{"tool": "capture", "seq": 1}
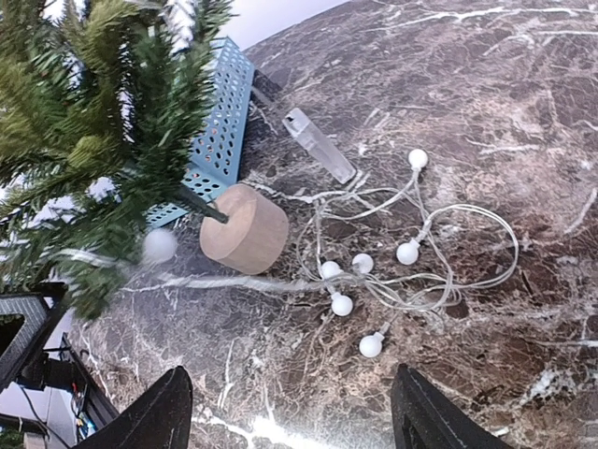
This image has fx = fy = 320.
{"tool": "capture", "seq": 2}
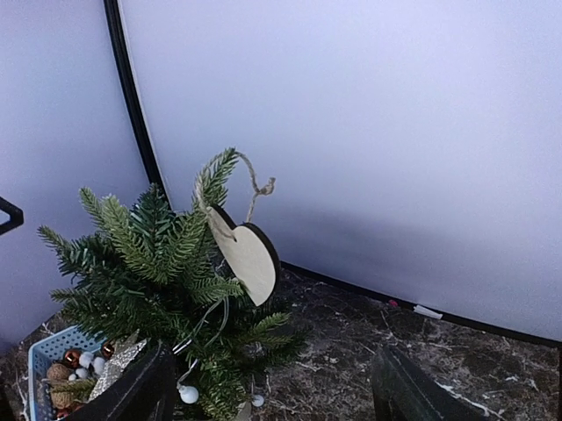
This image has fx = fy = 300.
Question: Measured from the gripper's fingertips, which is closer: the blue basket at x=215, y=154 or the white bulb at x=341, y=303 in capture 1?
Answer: the white bulb

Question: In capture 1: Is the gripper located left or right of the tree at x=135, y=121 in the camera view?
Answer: right

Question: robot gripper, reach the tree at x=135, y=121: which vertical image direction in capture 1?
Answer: up

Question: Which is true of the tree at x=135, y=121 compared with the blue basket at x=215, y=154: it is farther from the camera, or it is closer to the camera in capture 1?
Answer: closer

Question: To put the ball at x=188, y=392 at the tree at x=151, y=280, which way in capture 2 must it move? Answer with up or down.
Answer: up

